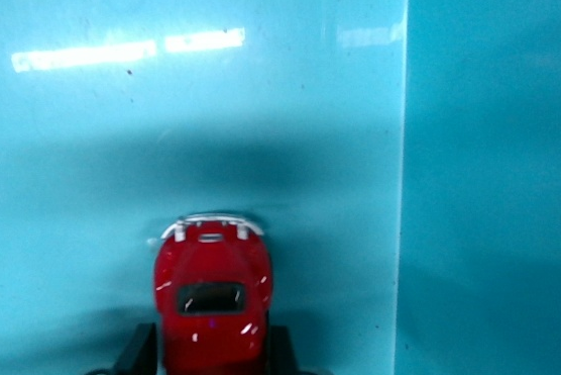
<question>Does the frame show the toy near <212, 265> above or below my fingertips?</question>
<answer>above</answer>
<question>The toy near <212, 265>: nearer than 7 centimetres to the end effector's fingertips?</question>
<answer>yep</answer>
